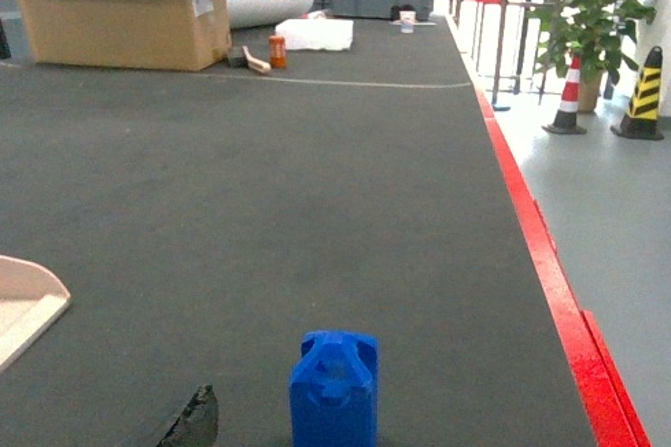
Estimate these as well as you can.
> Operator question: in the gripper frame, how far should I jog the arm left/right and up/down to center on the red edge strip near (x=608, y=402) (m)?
Right: 0.146 m; down: 0.230 m.
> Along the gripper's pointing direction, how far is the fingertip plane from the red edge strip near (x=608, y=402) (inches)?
~8.8 in.
